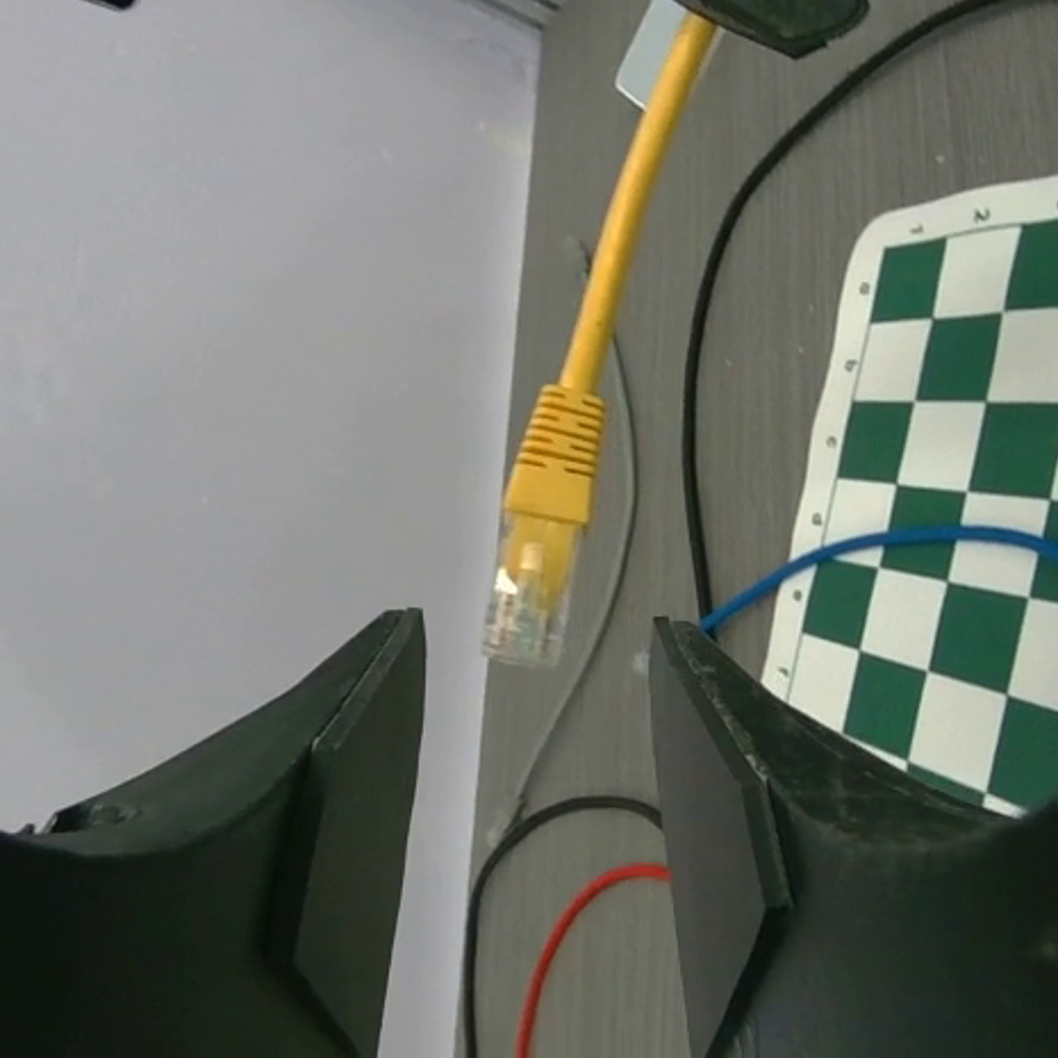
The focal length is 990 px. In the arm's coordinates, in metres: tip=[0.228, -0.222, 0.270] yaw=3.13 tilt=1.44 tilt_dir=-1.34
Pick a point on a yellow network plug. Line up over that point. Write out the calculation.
Yellow network plug: at (556, 465)
Spot straight below the gripper: (531, 635)
Error right in the picture ~ 0.011 m
Error up in the picture ~ 0.023 m
Picture right, in the arm's axes = (cos(yaw), sin(yaw)) = (cos(3.13), sin(3.13)) = (-1.000, 0.012)
Picture up, in the arm's axes = (-sin(yaw), cos(yaw)) = (-0.012, -1.000)
Move = error right * picture right + error up * picture up = 0.011 * (-1.000, 0.012) + 0.023 * (-0.012, -1.000) = (-0.011, -0.023) m
Target = tip + move = (0.228, -0.222) + (-0.011, -0.023) = (0.217, -0.245) m
Length of the move = sqrt((-0.011)**2 + (-0.023)**2) = 0.025 m
Lined up already (within 0.02 m)? 0.025 >= 0.02, so no
